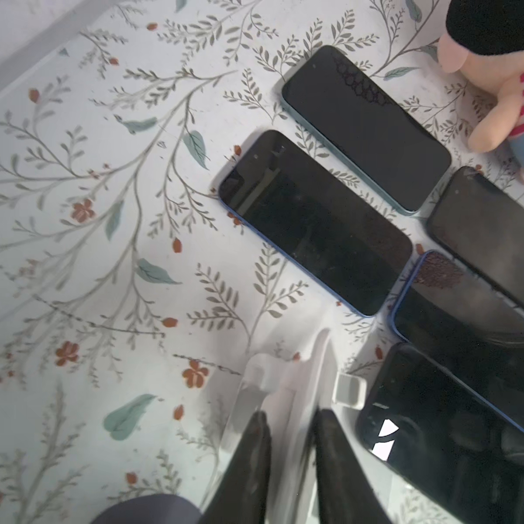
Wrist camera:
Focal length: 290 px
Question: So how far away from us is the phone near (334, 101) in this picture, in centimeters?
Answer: about 24.3 cm

